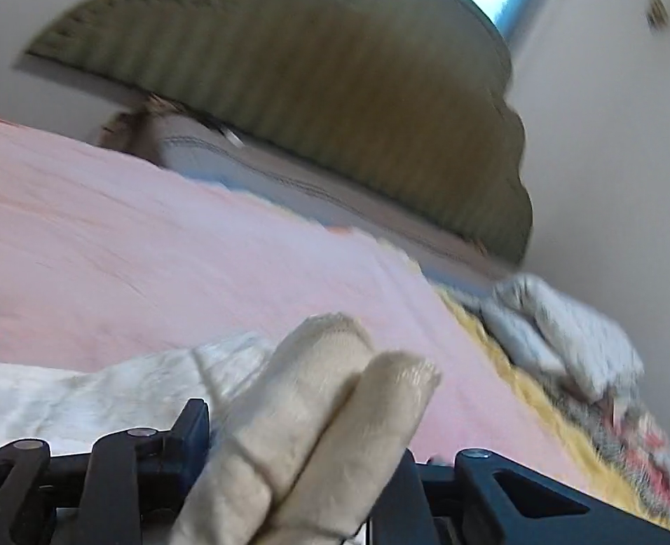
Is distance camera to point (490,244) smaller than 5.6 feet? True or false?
False.

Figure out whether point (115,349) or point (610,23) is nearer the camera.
Point (115,349).

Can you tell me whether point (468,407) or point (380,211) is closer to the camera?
Point (468,407).

